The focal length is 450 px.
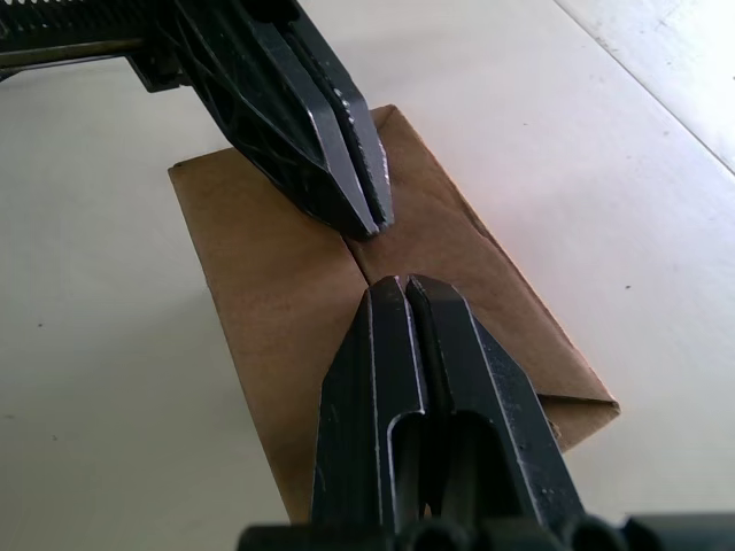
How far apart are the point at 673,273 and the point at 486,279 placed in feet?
0.38

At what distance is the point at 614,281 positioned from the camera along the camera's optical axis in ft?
0.56

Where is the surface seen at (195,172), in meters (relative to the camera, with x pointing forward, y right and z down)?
(0.118, -0.045, -0.026)

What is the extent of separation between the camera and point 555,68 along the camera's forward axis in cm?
23.9

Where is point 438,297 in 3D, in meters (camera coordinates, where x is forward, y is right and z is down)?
(0.094, 0.015, 0.005)

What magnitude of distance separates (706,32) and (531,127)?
0.484 ft

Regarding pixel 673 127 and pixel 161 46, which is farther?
pixel 673 127

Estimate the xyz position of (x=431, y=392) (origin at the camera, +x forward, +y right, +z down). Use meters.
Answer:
(0.066, 0.009, 0.018)

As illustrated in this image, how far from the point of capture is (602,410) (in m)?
0.09

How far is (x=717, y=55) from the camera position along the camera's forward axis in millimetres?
251

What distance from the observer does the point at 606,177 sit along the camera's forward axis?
201 millimetres

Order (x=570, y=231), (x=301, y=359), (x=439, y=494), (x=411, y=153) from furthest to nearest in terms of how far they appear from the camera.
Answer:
(x=570, y=231), (x=411, y=153), (x=301, y=359), (x=439, y=494)

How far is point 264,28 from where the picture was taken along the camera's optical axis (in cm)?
10.1

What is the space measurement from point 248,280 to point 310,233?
0.02 m

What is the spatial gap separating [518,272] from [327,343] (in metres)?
0.05

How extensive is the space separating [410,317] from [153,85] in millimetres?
101

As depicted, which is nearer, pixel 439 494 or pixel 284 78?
pixel 439 494

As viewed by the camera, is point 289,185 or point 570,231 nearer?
point 289,185

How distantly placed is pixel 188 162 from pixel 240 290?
0.04m

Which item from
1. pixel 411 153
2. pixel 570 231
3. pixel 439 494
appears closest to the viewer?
pixel 439 494

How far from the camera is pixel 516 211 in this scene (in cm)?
18.7

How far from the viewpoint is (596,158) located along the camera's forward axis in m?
0.21

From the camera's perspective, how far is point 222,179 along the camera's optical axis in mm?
117
